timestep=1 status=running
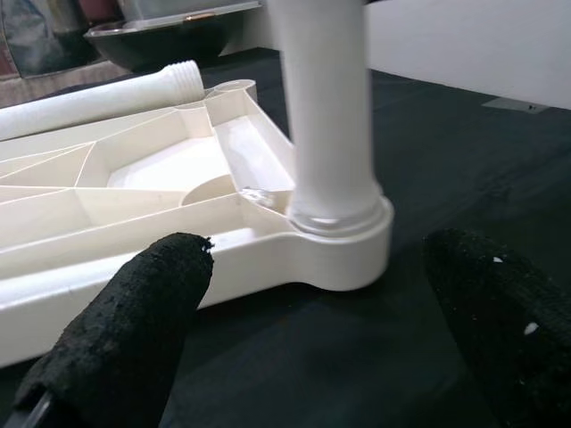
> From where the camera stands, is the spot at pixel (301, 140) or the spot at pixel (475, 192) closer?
the spot at pixel (301, 140)
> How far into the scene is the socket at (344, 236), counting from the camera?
6.7 inches
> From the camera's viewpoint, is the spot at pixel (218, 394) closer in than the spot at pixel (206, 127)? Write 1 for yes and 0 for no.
1
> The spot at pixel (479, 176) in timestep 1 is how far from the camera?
10.9 inches
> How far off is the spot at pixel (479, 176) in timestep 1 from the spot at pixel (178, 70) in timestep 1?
12.8 inches
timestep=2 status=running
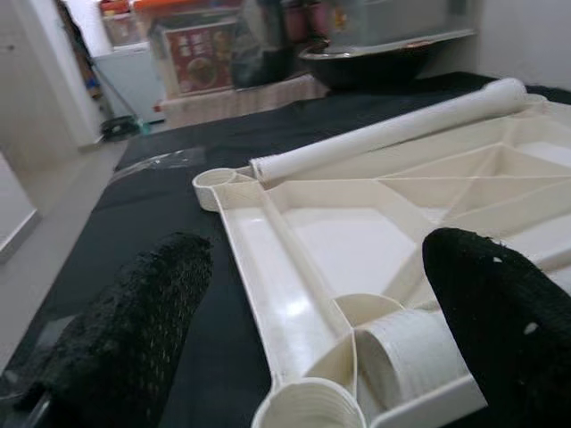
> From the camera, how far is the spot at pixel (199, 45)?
40.9 inches
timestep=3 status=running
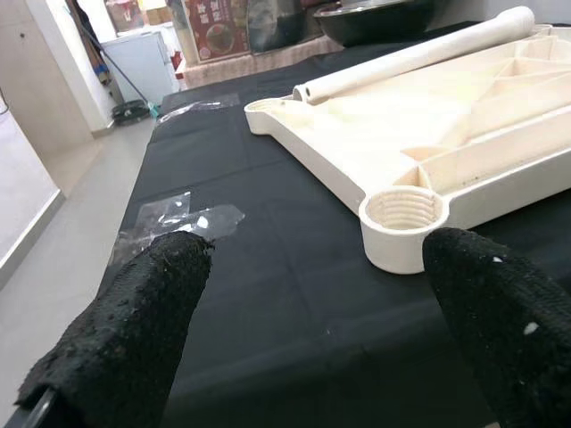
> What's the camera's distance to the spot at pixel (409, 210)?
9.5 inches
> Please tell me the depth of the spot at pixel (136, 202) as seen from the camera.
16.2 inches
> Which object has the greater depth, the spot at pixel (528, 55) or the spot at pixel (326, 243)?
the spot at pixel (528, 55)
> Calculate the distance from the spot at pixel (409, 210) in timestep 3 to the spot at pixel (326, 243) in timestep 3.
2.8 inches
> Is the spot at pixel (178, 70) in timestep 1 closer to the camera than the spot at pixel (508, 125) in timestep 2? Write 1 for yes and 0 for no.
1
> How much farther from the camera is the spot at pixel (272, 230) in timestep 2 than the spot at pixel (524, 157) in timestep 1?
2.5 inches
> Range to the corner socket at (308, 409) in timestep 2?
7.0 inches
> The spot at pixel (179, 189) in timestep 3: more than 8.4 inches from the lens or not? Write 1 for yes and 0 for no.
1
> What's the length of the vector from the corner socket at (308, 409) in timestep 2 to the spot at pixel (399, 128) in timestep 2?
14.3 inches
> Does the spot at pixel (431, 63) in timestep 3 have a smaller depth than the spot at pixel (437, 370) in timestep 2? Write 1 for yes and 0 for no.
0
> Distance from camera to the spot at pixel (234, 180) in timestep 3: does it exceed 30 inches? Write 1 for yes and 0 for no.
0
